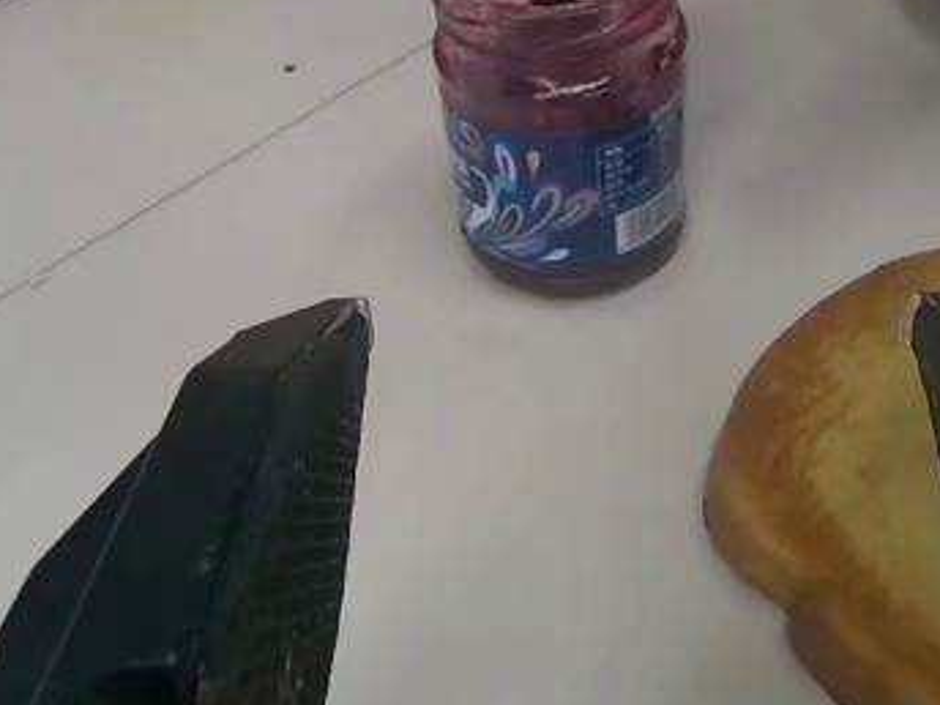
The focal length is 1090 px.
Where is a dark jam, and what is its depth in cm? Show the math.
Location: (564, 94)
Opposite edges: (444, 98), (681, 98)
Apparent size = 681 − 444 = 237 px
Actual size ≈ 5.0 cm
Depth = focal length × actual size ÷ apparent size = 1090 × 5.0 ÷ 237 = 23.0 cm
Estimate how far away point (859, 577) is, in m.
0.177
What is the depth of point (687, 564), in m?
0.205
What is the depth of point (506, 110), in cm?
22.0
